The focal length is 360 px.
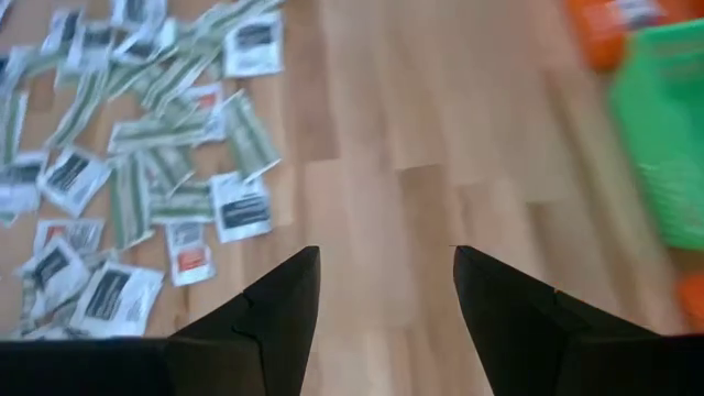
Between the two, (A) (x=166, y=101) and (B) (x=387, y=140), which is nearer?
(B) (x=387, y=140)

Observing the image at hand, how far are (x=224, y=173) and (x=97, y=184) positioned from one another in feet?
0.383

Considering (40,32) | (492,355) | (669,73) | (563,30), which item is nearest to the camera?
(492,355)

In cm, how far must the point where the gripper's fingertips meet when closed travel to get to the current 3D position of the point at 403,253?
16.4

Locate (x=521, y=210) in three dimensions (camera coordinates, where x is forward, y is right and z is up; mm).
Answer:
(269, 123, -9)

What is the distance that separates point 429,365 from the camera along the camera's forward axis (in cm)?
24.7

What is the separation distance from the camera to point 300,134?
30.5 centimetres

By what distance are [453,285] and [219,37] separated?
0.306 m

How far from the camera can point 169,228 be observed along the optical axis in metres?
0.291

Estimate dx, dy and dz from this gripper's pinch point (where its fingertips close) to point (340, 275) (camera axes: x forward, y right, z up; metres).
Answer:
(0.161, -0.024, -0.040)

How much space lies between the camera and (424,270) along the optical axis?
0.265 meters

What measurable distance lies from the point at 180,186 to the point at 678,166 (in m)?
0.357

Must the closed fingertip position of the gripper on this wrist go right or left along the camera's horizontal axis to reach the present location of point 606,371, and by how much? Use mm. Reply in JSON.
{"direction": "right", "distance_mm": 24}

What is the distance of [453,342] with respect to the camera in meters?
0.249

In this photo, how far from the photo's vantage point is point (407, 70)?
31.2 cm

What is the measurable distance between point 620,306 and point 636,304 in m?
0.010

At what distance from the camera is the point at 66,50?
35.3cm

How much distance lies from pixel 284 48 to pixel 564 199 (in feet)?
0.893

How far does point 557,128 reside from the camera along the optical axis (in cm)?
28.3

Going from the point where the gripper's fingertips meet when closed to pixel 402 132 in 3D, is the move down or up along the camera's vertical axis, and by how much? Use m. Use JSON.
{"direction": "up", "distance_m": 0.073}

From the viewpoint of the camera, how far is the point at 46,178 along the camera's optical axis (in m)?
0.314

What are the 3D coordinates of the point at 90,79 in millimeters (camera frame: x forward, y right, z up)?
(341, -259, 114)

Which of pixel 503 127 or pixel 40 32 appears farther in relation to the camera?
pixel 40 32

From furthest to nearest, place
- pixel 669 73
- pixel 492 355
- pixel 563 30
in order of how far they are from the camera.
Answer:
pixel 563 30 > pixel 669 73 > pixel 492 355

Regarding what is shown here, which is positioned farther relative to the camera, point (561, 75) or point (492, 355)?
point (561, 75)

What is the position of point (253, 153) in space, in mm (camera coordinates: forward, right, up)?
(302, -89, 38)

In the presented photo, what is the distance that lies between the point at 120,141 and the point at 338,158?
7.82 inches
